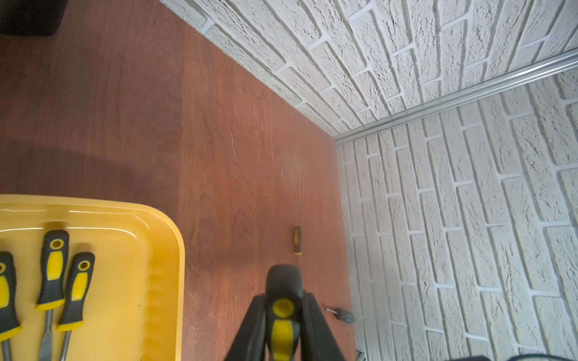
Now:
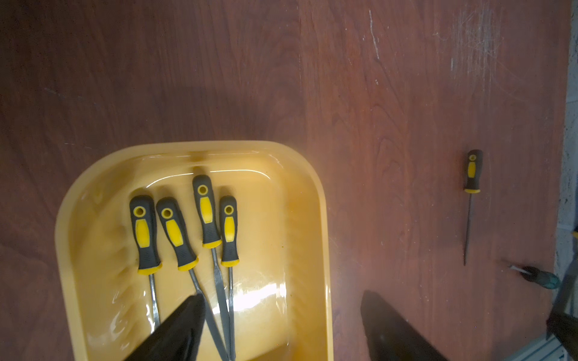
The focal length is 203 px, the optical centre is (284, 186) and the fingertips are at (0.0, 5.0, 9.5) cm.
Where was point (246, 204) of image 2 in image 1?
[105, 261]
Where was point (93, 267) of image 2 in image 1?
out of view
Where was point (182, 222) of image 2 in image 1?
[14, 280]
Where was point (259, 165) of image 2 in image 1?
[127, 225]
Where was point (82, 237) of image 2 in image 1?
out of view
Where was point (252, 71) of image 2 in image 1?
[135, 151]
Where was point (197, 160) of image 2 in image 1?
[56, 215]
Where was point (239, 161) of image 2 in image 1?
[105, 221]
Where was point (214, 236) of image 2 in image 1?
[56, 295]
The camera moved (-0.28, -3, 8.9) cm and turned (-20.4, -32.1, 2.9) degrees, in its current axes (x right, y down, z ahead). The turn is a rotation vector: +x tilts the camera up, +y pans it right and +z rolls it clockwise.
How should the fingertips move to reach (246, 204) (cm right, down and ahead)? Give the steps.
Match in image 1: (105, 261)
Lens distortion: small, but non-square pixels can throw off triangulation
Estimated depth ~ 20.6 cm
Right of the camera = (x - centre x) * depth / focal length = (246 - 284) * 20.6 / 203 = -3.9 cm
Down from the camera = (y - centre y) * depth / focal length = (204 - 186) * 20.6 / 203 = 1.8 cm
From the fingertips = (right, down, depth) - fingertips = (-3.9, 1.8, 20.6) - (0.0, 5.0, 9.5) = (-3.9, -3.2, 11.1) cm
Would the fingertips close on that exact spot? no
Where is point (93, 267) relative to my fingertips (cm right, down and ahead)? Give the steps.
Match in image 1: out of view, so can't triangulate
Estimated depth ~ 13.1 cm
Right of the camera ~ -12.4 cm
Down from the camera ~ 4.9 cm
From the fingertips = (right, down, depth) - fingertips = (-12.4, 4.9, 13.1) - (0.0, 5.0, 9.5) = (-12.4, -0.1, 3.6) cm
Would the fingertips close on that exact spot? no
